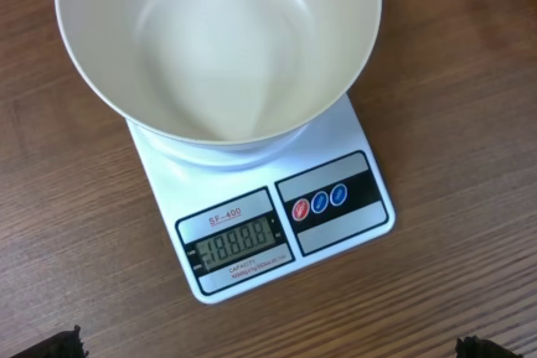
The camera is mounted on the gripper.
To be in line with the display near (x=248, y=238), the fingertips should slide 2.2 cm left.
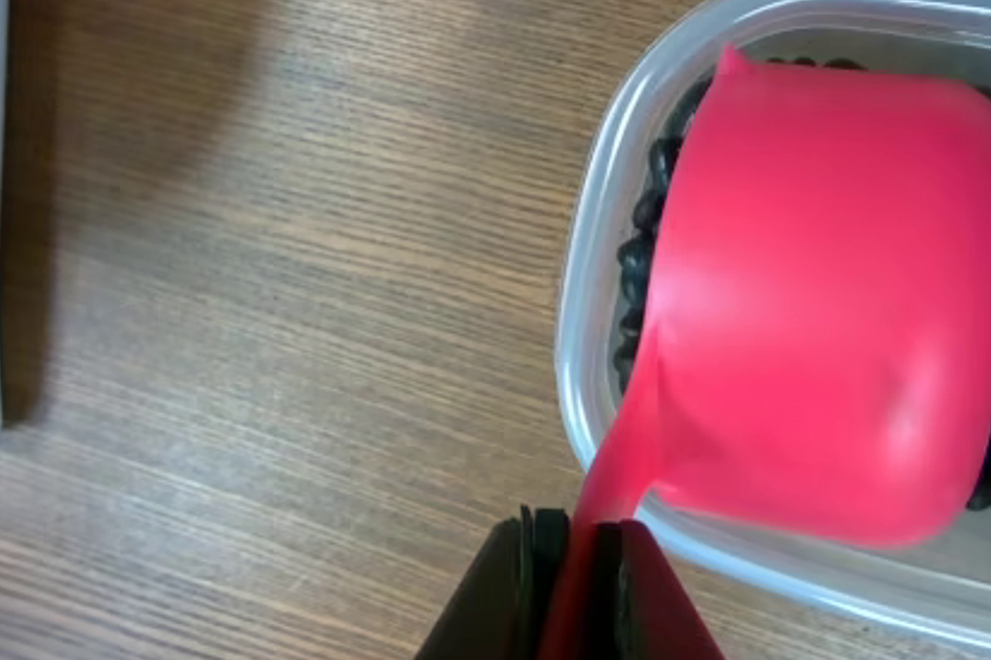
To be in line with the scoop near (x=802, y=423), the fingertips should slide 3.7 cm right.
